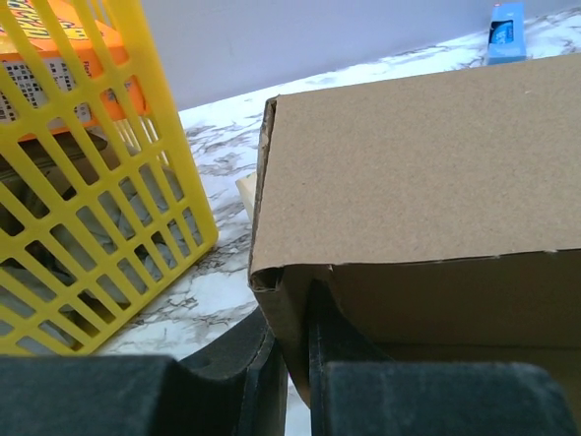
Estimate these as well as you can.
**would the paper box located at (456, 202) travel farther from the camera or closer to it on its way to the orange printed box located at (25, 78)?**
Farther

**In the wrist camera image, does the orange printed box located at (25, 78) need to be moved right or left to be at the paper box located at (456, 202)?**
Right

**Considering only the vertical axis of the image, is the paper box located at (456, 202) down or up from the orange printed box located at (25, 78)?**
Down

